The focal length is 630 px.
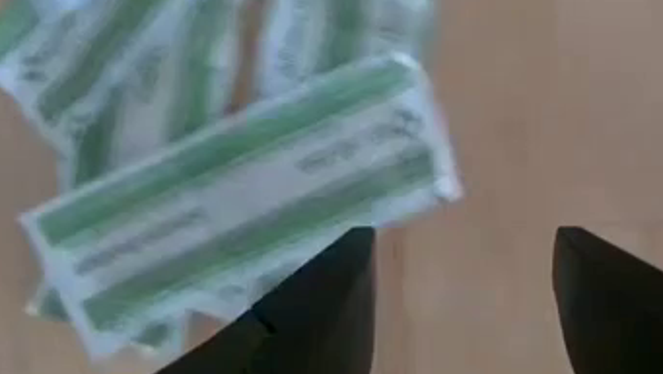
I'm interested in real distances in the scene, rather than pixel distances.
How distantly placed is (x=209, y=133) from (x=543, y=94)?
72 mm

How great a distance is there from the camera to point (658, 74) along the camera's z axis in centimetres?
12.4

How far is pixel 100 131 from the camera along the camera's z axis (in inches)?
5.59

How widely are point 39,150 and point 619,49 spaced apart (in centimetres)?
12.8

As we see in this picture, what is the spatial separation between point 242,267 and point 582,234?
0.246ft

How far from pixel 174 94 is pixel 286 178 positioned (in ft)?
0.098

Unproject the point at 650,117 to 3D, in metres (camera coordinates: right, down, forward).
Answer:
(0.068, -0.014, 0.126)

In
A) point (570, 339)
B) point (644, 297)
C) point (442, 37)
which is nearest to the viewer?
point (644, 297)

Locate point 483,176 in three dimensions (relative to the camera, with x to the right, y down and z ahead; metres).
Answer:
(0.033, -0.002, 0.134)

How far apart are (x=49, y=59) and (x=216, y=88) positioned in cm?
3.6

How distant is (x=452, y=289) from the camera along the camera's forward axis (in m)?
0.139

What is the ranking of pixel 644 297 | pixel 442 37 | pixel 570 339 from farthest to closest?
pixel 442 37, pixel 570 339, pixel 644 297

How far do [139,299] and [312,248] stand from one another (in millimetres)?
41

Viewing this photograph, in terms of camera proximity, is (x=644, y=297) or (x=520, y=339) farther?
(x=520, y=339)

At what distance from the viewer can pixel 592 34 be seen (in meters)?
0.125

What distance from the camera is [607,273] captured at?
0.081m

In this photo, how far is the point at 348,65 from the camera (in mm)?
133

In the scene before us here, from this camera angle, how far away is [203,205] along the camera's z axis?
14.2cm

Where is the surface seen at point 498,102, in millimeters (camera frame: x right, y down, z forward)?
(36, -18, 131)

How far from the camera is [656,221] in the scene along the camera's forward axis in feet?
0.425

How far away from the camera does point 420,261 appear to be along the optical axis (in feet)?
0.456

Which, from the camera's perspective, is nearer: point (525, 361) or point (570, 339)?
point (570, 339)

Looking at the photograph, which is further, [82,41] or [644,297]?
[82,41]
